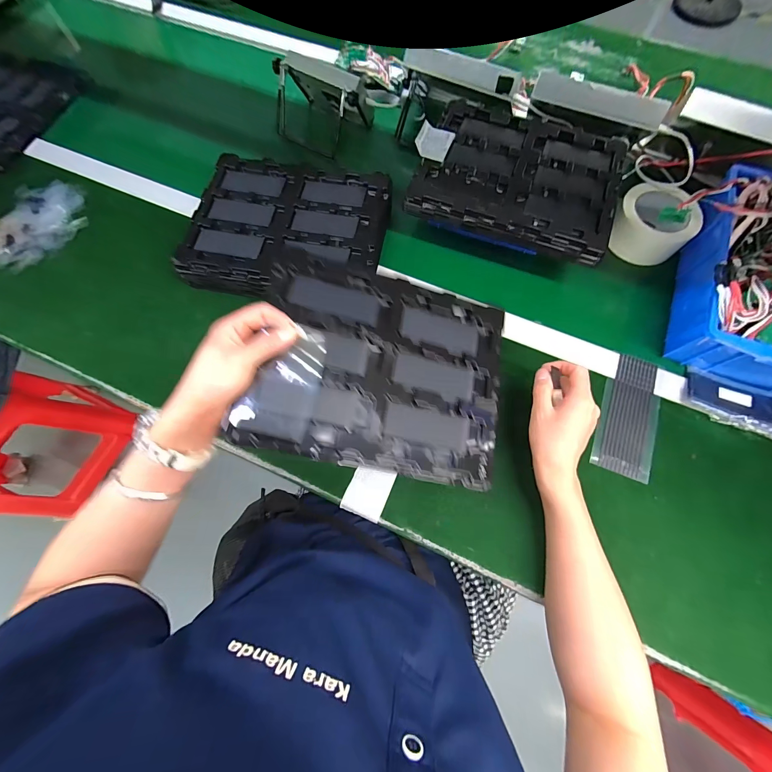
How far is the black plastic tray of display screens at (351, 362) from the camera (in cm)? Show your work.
Opposite edges: (231, 409), (493, 457)
Actual span: about 28.6 cm
Span in the image = sqrt((493 - 231)^2 + (457 - 409)^2) = 266 px
Focal length: about 330 px
Depth = focal length * actual span / span in the image = 330 * 28.6 / 266 = 35.5 cm
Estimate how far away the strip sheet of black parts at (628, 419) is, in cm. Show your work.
Opposite edges: (643, 360), (619, 475)
Actual span: about 15.5 cm
Span in the image = sqrt((643 - 619)^2 + (475 - 360)^2) = 117 px
Depth = focal length * actual span / span in the image = 330 * 15.5 / 117 = 43.7 cm
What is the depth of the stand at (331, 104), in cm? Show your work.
Opposite edges: (322, 60), (323, 156)
Actual span: about 16.8 cm
Span in the image = sqrt((323 - 322)^2 + (156 - 60)^2) = 96 px
Depth = focal length * actual span / span in the image = 330 * 16.8 / 96 = 57.8 cm
